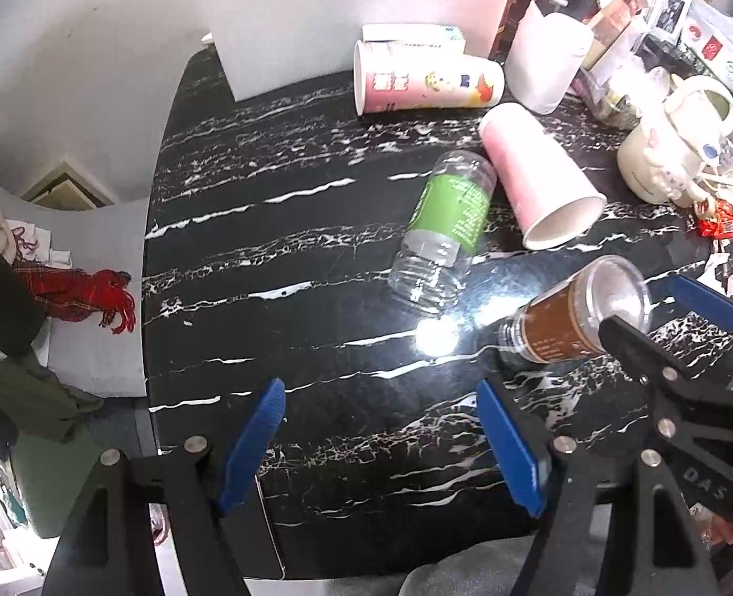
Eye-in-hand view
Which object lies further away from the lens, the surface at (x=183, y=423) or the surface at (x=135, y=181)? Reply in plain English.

Measured from the camera, the farther of the surface at (x=183, y=423) and the surface at (x=135, y=181) is the surface at (x=135, y=181).

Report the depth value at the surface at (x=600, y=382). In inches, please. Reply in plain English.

The surface at (x=600, y=382) has a depth from the camera of 9.8 inches.

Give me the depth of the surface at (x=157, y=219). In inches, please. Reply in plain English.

The z-distance from the camera to the surface at (x=157, y=219) is 12.3 inches.

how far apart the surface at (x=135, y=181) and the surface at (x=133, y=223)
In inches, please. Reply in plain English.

The surface at (x=133, y=223) lies at a distance from the surface at (x=135, y=181) of about 6.3 inches.

